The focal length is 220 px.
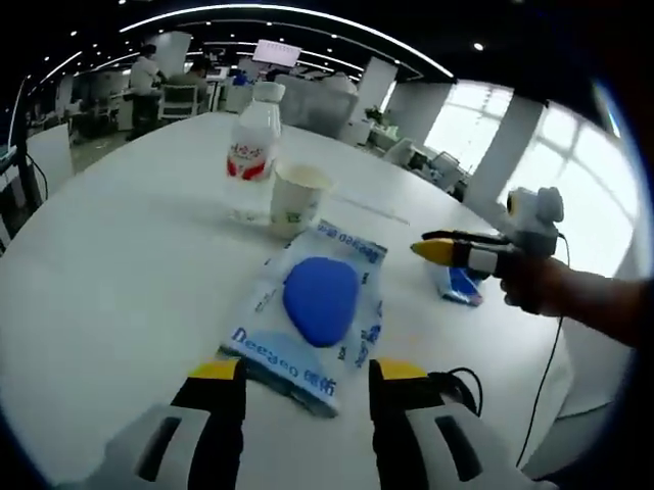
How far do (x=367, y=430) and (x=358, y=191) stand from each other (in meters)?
0.400

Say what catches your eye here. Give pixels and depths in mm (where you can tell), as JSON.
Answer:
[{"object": "paper cup", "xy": [295, 199], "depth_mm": 244}, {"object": "small blue packet", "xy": [460, 286], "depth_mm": 306}, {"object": "white table", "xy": [124, 286]}, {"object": "clear bottle", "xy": [253, 153]}]

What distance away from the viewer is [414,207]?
1.491ft

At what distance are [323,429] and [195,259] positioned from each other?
8.22 inches

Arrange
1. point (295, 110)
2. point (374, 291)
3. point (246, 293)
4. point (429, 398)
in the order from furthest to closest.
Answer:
point (295, 110)
point (374, 291)
point (246, 293)
point (429, 398)

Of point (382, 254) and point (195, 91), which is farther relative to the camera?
point (195, 91)

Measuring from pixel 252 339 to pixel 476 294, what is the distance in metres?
0.361

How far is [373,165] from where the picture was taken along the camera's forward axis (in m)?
0.584

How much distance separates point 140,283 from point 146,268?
0.019m

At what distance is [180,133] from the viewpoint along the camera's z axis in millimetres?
465

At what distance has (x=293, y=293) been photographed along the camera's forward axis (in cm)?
20.8

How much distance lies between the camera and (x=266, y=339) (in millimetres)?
169

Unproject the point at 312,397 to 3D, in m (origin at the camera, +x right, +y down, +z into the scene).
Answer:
(-0.004, 0.112, 0.148)

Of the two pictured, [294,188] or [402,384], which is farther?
[294,188]

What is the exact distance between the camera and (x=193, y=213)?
10.19 inches

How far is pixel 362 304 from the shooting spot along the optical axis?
0.744 ft

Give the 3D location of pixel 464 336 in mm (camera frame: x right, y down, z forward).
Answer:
(204, 109, 236)

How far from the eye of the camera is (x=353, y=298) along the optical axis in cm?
22.4
